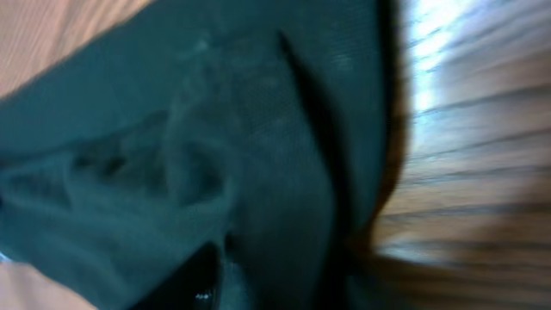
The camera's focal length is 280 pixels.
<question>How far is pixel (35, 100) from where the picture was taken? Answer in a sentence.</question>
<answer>The image puts pixel (35, 100) at a depth of 20.3 cm.</answer>
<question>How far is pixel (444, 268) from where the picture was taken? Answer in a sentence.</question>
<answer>The image puts pixel (444, 268) at a depth of 7.8 cm.</answer>
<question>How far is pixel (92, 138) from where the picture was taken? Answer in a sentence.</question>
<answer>The image puts pixel (92, 138) at a depth of 17.2 cm.</answer>
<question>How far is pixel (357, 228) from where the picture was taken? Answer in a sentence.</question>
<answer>The image puts pixel (357, 228) at a depth of 8.8 cm.</answer>
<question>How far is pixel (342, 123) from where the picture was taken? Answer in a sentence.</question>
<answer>The image puts pixel (342, 123) at a depth of 7.9 cm.</answer>
